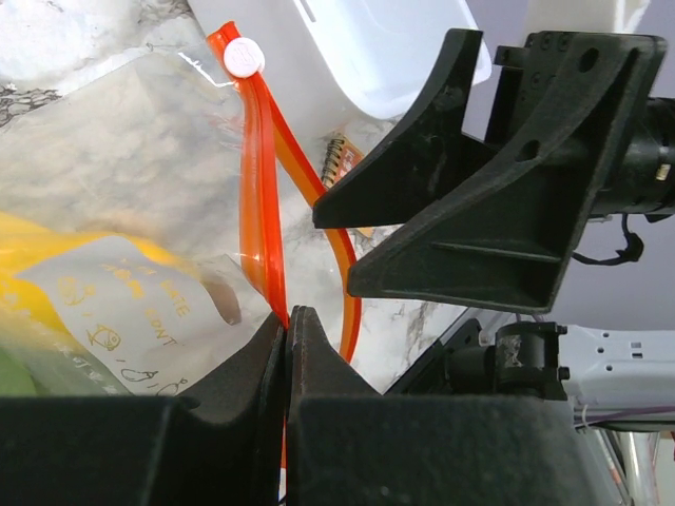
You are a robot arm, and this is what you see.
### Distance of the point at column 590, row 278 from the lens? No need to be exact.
about 751 millimeters

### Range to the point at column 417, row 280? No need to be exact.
about 182 millimeters

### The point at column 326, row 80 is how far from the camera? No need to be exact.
about 354 millimeters

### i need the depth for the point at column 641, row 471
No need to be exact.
about 865 millimeters

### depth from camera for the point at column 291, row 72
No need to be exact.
about 389 millimeters

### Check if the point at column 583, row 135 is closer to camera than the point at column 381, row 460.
no

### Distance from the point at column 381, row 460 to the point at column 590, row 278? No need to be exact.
about 825 millimeters

